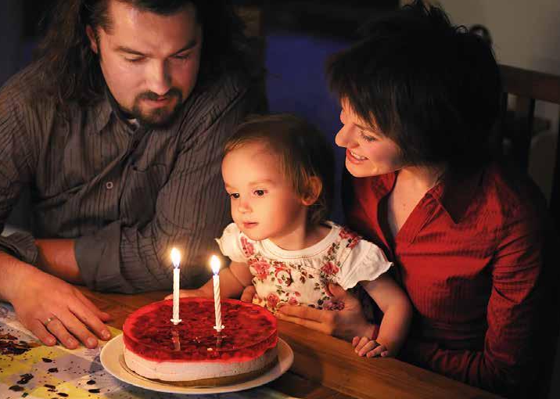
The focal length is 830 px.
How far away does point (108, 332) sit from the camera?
162 centimetres

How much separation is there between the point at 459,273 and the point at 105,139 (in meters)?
0.97

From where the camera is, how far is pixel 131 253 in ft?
6.58

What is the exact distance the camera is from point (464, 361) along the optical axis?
178 cm

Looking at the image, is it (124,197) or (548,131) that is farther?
(548,131)

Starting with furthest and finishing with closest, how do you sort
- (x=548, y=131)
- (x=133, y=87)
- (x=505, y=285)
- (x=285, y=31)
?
(x=285, y=31) → (x=548, y=131) → (x=133, y=87) → (x=505, y=285)

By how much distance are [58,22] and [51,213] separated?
1.68 feet

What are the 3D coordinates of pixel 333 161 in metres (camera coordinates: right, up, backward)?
(0.12, 0.09, -1.87)

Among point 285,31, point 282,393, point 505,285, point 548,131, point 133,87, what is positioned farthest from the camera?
point 285,31

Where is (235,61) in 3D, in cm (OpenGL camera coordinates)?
(-12, 38, -227)

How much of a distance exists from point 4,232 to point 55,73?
1429mm

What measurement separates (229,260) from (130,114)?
46cm

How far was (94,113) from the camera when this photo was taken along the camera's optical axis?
2.15 metres

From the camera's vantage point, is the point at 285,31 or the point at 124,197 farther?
the point at 285,31

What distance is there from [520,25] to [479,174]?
1.14m

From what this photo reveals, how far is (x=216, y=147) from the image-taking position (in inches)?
81.5

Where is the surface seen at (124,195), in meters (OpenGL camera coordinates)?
(-0.40, 0.01, -2.14)

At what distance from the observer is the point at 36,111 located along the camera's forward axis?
82.5 inches

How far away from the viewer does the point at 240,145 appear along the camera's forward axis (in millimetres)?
1792

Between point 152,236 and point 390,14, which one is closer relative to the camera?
point 390,14

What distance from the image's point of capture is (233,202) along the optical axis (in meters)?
1.82

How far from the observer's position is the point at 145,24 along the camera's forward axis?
193 cm

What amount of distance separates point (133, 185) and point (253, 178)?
485 mm
